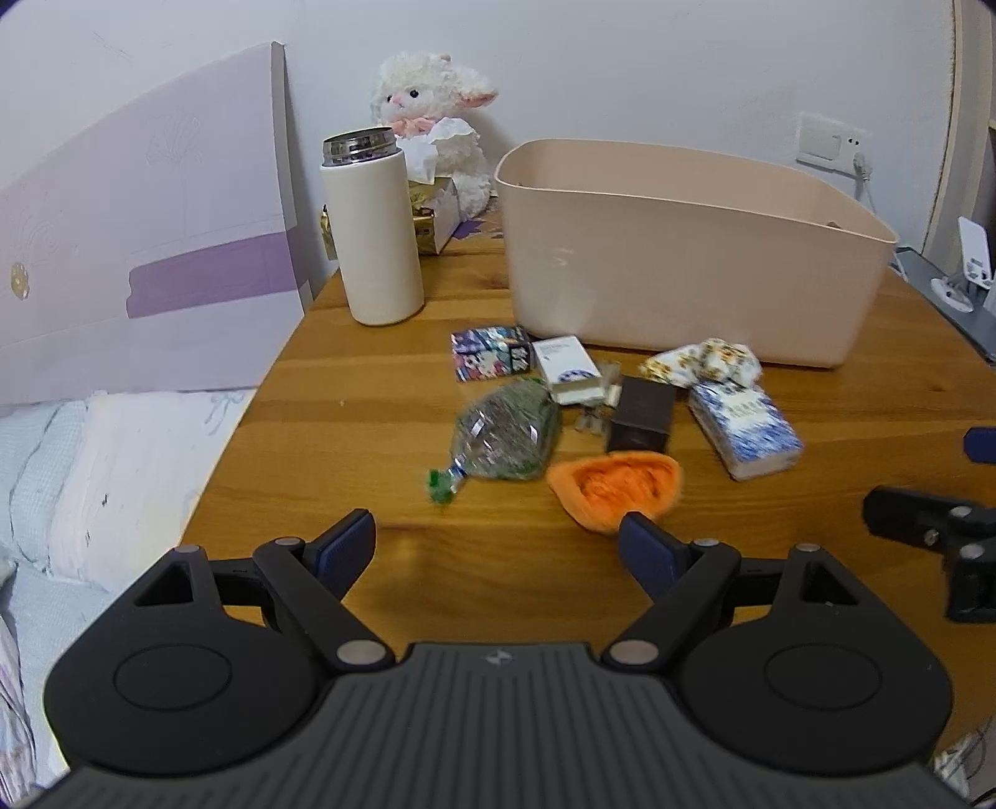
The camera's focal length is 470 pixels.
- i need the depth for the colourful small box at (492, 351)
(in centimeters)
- 29.0 centimeters
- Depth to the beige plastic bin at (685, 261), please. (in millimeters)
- 248 millimeters
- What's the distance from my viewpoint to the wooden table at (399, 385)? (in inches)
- 11.8 inches
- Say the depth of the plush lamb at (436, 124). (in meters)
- 0.458 meters
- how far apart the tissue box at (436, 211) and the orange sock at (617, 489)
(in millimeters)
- 352 millimeters
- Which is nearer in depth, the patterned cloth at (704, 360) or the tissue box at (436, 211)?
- the patterned cloth
